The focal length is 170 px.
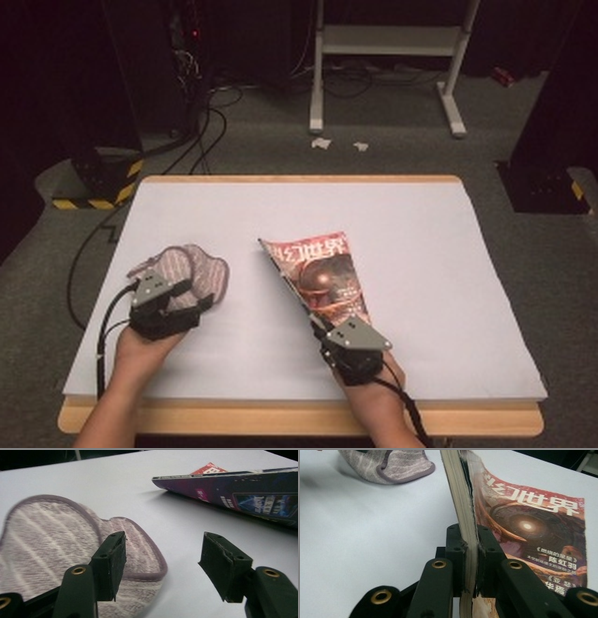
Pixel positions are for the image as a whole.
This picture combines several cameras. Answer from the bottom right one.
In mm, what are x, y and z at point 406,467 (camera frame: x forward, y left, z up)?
(298, 76, 118)

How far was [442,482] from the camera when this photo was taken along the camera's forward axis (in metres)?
0.289

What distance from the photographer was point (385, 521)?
0.211 m

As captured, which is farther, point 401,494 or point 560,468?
point 560,468

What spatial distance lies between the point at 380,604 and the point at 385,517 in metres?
0.176

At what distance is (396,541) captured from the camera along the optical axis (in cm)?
19.0

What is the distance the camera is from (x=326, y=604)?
0.138 meters

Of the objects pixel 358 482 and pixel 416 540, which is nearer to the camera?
pixel 416 540

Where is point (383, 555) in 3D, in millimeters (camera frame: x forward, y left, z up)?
(176, 68, -22)

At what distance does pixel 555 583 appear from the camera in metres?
0.164

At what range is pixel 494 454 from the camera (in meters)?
0.400

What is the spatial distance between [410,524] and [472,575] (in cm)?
14.1

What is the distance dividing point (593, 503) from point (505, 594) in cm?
31.4

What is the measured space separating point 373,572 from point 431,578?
0.118 metres

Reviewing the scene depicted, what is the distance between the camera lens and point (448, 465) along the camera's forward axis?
80mm

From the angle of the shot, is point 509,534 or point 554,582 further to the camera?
point 509,534

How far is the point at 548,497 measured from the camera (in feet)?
0.878
